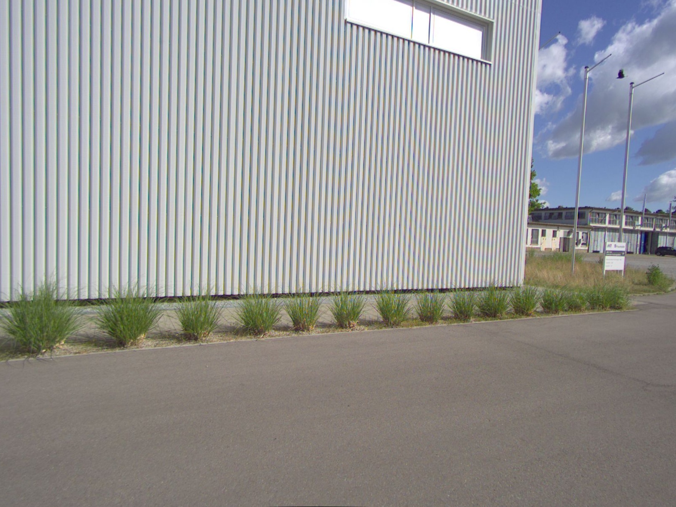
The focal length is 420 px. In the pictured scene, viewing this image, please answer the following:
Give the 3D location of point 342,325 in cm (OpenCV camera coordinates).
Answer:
(6, 103, 618)

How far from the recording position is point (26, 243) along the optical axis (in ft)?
20.3

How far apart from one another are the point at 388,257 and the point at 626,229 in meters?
85.6

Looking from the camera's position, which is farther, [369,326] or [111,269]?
[111,269]

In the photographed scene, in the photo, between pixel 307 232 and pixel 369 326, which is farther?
pixel 307 232

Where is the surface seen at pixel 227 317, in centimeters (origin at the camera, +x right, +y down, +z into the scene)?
(-167, 92, 618)

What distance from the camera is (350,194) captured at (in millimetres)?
8991

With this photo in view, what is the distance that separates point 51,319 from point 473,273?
30.5 ft

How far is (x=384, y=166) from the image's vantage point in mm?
9365

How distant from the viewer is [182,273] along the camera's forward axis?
737 cm

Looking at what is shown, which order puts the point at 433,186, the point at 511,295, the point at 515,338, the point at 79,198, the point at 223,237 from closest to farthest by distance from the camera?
the point at 515,338
the point at 79,198
the point at 223,237
the point at 511,295
the point at 433,186

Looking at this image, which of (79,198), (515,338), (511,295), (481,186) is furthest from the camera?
(481,186)

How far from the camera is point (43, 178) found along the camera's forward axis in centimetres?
627

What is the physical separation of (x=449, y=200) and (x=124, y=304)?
7.82m

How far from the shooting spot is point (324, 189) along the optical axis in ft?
28.4

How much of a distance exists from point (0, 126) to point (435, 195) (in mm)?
8466

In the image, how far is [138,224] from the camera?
701cm

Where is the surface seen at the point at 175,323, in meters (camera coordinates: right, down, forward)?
(-2.23, 0.92, 5.58)

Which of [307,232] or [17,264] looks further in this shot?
[307,232]

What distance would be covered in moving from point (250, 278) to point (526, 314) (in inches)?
209

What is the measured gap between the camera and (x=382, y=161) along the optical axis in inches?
370

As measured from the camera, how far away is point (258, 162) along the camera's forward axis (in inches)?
311

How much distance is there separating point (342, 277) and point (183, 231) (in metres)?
3.41
